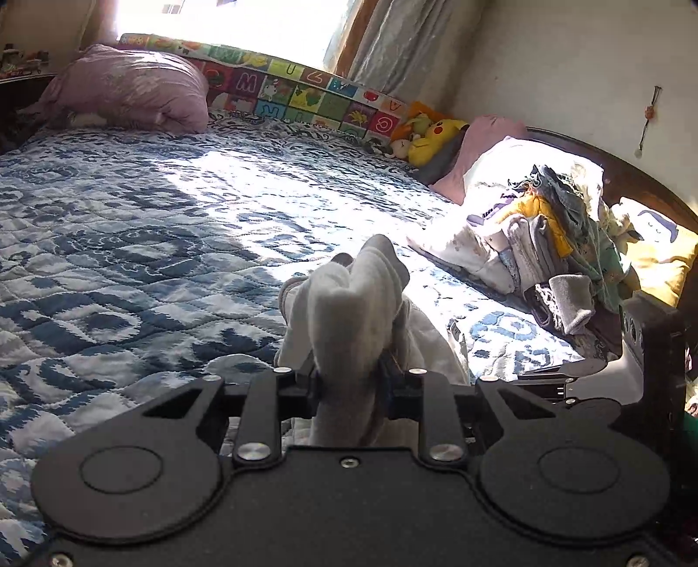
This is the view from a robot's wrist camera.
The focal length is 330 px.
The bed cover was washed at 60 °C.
**Question:** Compared with the point at (519, 185), is the point at (252, 445) farther from the camera?
**Answer:** No

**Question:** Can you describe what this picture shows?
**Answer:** A black gripper is holding a pale grey piece of cloth over a bed with a blue and white patterned cover, with a pile of clothes on the right and a bright window behind.

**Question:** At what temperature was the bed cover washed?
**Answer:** 60 °C

**Question:** Calculate the distance from the point at (519, 185) to the point at (168, 150). A rough figure will do.
**Answer:** 38 inches

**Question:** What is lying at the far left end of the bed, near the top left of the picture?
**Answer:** It is a mauve pillow.

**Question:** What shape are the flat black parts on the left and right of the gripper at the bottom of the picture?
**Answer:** Round, like discs

**Question:** From the camera, how far is the quilt at (131, 244)? A rough figure will do.
**Answer:** 14 inches

**Question:** Estimate the true distance between the point at (280, 196) and the quilt at (131, 244). A rough figure will do.
**Answer:** 16 inches

